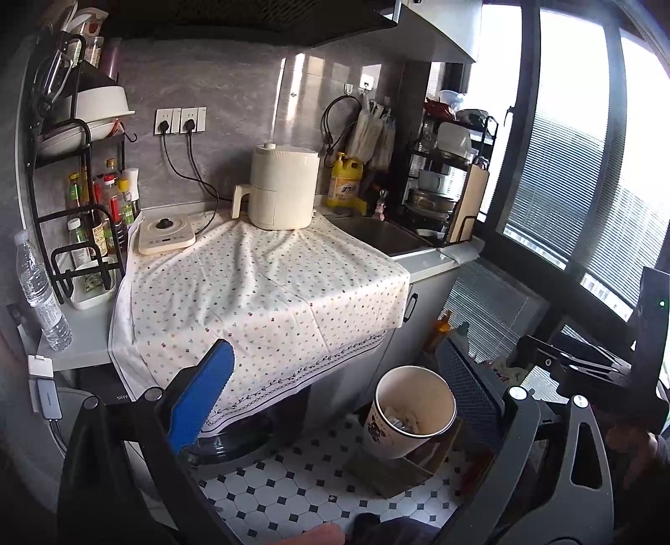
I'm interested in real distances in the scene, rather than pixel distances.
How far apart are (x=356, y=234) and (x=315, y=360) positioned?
62.8cm

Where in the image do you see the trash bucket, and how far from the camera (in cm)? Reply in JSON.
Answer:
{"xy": [413, 415], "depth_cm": 74.1}

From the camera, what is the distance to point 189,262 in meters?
0.567

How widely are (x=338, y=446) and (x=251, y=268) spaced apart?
1005 mm

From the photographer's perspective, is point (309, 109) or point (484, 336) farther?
point (484, 336)

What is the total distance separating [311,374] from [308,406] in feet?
0.839

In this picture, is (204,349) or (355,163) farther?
(355,163)

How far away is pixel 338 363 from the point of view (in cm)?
72.0

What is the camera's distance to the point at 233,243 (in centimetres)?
68.6

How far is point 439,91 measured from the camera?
3.016 feet

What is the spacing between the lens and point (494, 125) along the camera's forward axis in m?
0.769

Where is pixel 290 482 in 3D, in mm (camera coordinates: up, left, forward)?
(-945, 192, 834)

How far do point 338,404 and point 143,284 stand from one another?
857 mm

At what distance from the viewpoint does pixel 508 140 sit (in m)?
0.765

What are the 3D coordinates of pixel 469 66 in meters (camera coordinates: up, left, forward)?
(0.948, -0.633, 0.801)

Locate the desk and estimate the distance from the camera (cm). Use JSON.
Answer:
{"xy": [427, 262], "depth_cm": 79.4}

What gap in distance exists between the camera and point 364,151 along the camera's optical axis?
1.013 metres

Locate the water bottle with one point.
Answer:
(39, 289)

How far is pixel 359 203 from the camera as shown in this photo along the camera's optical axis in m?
1.087

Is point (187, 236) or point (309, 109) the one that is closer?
point (187, 236)
